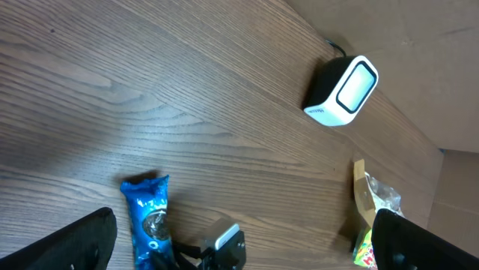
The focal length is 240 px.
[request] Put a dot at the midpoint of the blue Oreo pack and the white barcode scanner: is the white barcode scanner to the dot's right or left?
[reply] right
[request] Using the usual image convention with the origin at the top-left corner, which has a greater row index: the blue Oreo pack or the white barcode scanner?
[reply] the blue Oreo pack
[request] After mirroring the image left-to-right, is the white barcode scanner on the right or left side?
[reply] left
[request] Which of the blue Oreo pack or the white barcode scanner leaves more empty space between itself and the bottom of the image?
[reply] the white barcode scanner
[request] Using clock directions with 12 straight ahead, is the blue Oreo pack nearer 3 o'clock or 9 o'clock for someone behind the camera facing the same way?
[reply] 9 o'clock
